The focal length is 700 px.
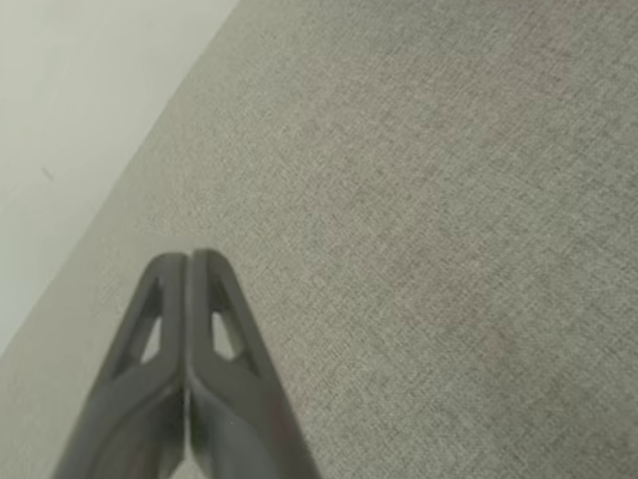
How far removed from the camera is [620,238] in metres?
0.184

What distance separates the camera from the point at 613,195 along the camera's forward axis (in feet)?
0.624

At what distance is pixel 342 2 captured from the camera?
34.4 cm

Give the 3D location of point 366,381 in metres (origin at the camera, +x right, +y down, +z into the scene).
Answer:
(0.014, 0.043, 0.220)

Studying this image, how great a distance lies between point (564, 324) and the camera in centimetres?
18.6

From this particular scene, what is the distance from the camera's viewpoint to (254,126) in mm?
353

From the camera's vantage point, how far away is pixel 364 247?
248 mm

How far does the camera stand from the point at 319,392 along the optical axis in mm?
233

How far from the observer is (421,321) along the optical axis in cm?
21.5

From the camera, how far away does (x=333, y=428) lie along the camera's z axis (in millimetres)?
221
